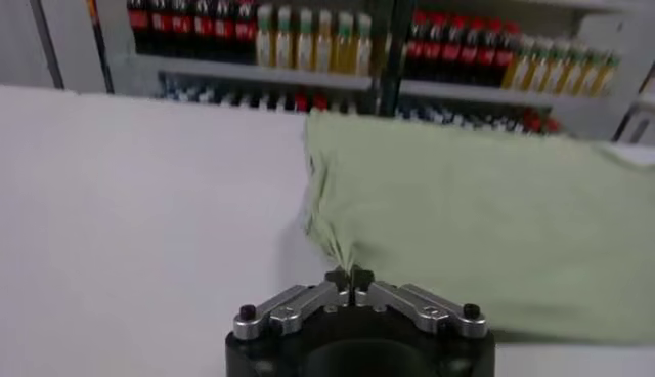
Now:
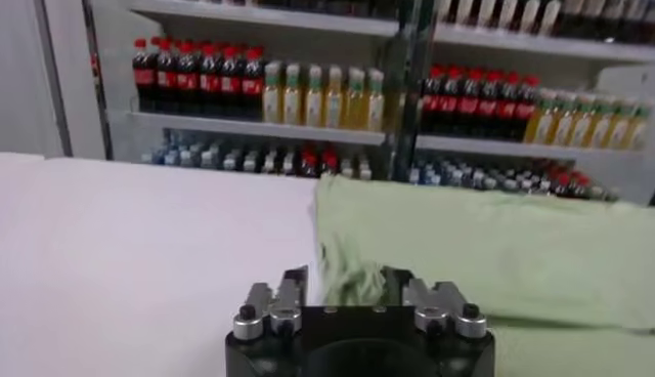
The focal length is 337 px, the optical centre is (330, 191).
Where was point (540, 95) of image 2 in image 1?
[520, 43]
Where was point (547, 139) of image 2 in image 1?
[522, 86]
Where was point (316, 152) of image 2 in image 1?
[307, 96]
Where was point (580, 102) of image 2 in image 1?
[556, 50]
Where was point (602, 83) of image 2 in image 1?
[582, 32]
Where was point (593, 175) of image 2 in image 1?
[564, 121]
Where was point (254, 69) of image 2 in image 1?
[246, 12]
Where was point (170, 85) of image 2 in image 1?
[165, 28]
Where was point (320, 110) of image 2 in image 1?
[311, 54]
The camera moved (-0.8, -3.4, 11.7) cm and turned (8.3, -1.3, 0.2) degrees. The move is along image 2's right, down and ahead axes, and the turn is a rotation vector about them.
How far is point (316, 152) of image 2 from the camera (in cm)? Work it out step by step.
Match in image 1: (307, 96)
Lens distortion: small
With the camera's turn undone = (307, 96) rotated by (-8.3, 1.3, -0.2) degrees = (315, 147)
Shift in y = 147 - 152 = -5 px, too small to triangulate
Depth ≈ 134.3 cm
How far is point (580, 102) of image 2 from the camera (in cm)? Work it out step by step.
Match in image 1: (556, 50)
Lens distortion: small
With the camera's turn undone = (556, 50) rotated by (-8.3, 1.3, -0.2) degrees = (556, 102)
Shift in x = 556 - 580 = -24 px
Pixels from centre = 556 - 330 = 226 px
Depth = (focal length * move right - pixels from centre * move ahead) / shift = (337 * (-0.8) - 226 * 11.7) / (-24) = (-269.6 - 2644.2) / (-24) = -2913.8 / (-24) = 121.4 cm
